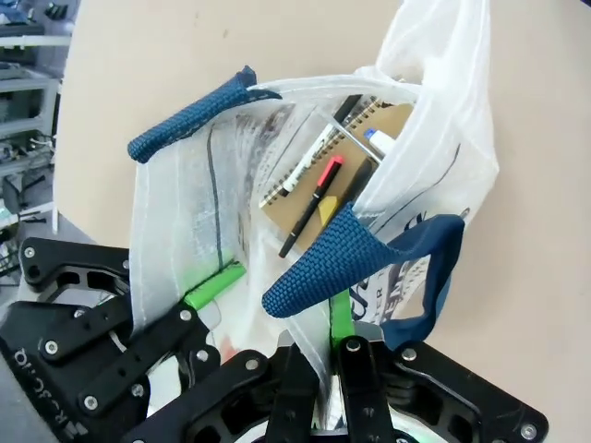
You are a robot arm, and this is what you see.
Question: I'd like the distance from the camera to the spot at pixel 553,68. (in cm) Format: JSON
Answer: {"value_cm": 23.9}

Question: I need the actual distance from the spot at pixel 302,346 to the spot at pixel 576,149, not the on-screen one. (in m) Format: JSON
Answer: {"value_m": 0.349}

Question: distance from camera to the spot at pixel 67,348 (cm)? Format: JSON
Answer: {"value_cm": 10.0}

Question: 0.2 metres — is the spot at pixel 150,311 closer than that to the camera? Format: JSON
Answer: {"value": true}

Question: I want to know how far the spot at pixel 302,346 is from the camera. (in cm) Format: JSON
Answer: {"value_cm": 9.9}

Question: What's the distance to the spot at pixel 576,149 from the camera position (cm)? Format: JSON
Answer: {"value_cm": 25.2}

